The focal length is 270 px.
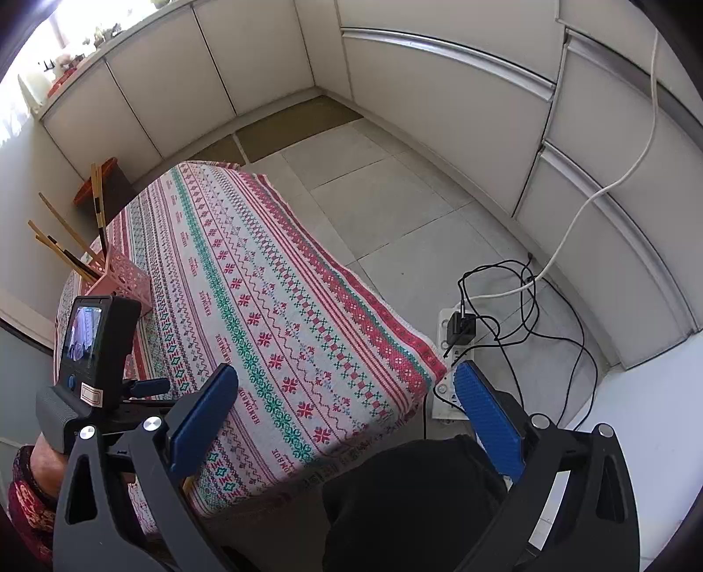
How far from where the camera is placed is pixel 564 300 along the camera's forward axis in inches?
18.86

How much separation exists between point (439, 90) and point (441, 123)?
90 mm

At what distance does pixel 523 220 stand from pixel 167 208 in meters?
0.73

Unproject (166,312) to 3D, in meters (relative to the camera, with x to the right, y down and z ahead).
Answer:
(-0.244, 0.029, 0.308)

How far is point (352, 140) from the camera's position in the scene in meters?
0.86

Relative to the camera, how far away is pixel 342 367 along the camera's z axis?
244 millimetres

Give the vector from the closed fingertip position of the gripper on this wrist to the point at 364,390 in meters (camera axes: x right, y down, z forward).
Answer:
(0.014, 0.053, 0.101)

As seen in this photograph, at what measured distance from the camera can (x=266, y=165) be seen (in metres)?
0.86

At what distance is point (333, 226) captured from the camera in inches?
26.51

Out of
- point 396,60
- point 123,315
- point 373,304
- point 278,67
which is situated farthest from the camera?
point 278,67

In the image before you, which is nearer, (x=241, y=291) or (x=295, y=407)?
(x=295, y=407)

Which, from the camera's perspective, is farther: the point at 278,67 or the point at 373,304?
the point at 278,67

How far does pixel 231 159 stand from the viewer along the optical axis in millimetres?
943

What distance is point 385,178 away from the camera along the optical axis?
732mm

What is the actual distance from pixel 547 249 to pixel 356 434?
0.51 m

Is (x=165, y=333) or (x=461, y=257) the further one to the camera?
(x=461, y=257)

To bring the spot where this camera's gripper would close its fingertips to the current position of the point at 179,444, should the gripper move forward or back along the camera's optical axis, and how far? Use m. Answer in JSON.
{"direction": "back", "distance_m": 0.071}

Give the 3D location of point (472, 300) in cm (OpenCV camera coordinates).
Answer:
(26.0, 2.0, 51.8)

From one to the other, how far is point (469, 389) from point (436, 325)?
1.439 feet

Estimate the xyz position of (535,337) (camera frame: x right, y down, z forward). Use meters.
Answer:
(0.393, 0.097, 0.459)

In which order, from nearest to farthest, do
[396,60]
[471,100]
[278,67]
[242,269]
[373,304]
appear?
1. [373,304]
2. [242,269]
3. [471,100]
4. [396,60]
5. [278,67]

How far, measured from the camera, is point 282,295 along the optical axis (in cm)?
29.1

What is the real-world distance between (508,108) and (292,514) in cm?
88.3

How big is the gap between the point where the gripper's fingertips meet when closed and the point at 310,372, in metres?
0.13

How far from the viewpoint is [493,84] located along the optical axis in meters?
0.33

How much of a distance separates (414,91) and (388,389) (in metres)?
0.69

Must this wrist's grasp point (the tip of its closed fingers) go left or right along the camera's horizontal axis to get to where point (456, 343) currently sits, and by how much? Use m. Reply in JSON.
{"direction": "right", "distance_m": 0.190}
